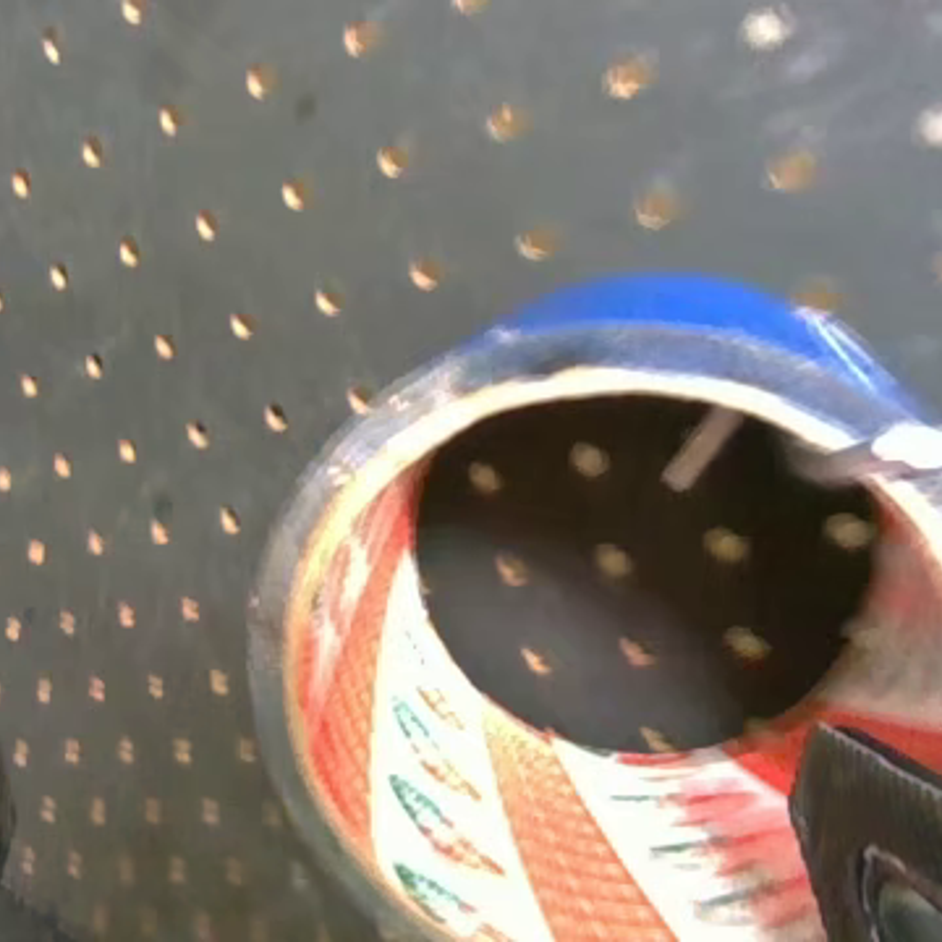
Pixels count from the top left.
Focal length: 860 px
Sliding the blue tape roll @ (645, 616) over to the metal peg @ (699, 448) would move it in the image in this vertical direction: up.
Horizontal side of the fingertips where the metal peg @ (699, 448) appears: right
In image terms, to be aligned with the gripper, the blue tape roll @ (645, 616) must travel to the left.
